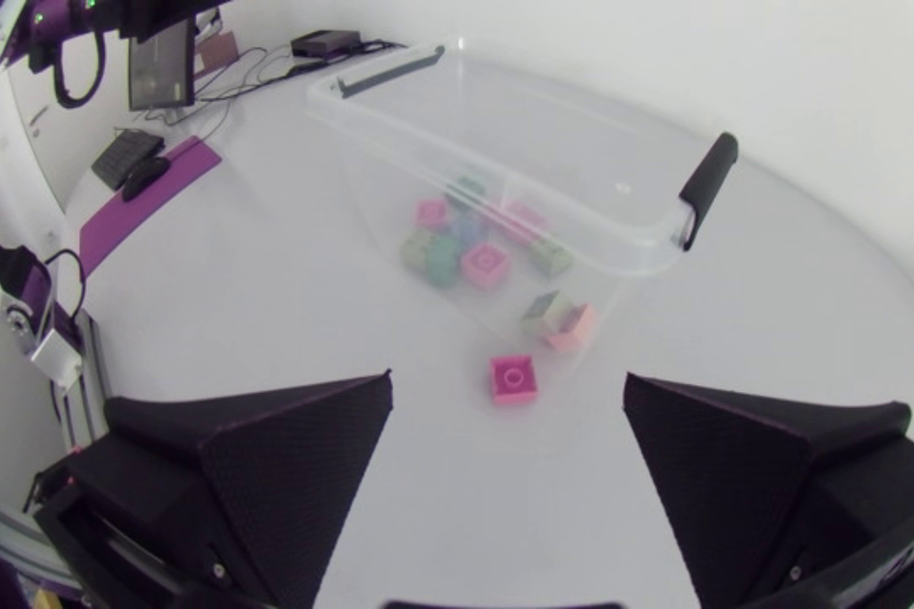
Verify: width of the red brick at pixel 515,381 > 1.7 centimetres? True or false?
true

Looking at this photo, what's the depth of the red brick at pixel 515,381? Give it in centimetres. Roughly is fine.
Close to 28 centimetres.

